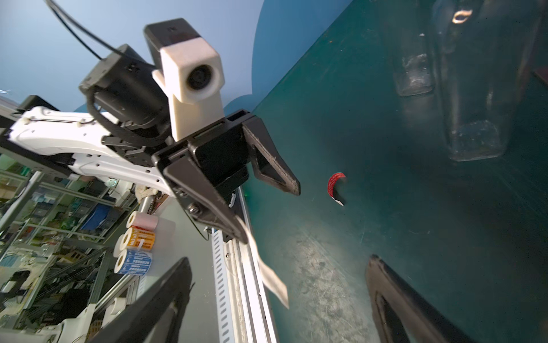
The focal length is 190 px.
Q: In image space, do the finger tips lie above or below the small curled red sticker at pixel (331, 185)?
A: The finger tips appear below the small curled red sticker at pixel (331, 185) in the frame.
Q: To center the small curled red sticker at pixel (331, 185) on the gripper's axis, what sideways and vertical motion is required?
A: Shift 4 in to the right and 5 in down.
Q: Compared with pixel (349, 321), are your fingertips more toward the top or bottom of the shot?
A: The fingertips are closer to the top edge than pixel (349, 321).
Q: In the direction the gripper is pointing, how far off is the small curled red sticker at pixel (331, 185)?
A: 10 in or so.
